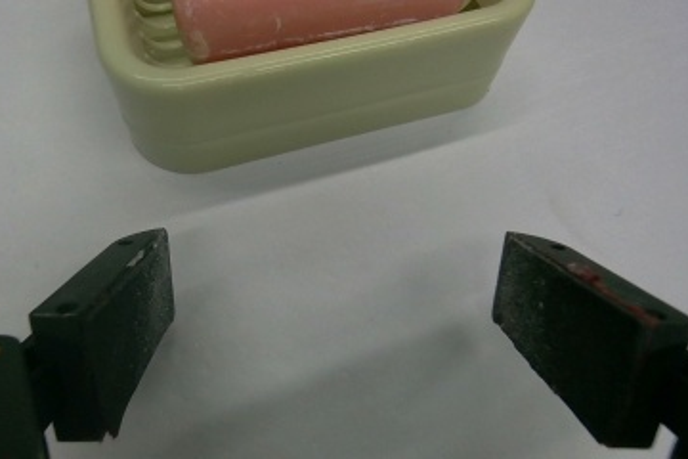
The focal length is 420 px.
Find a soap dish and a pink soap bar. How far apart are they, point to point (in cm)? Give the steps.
Soap dish: pixel (222, 113), depth ≈ 10.6 cm
Pink soap bar: pixel (228, 27), depth ≈ 9.8 cm
Gap across the image ≈ 1.8 cm
Depth gap = 10.6 − 9.8 = 0.8 cm
Total distance = √(gap across the image² + depth gap²) = √(1.8² + 0.8²) = 2.0 cm
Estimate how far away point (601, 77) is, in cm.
14.6
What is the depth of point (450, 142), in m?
0.13
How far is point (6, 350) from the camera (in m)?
0.06
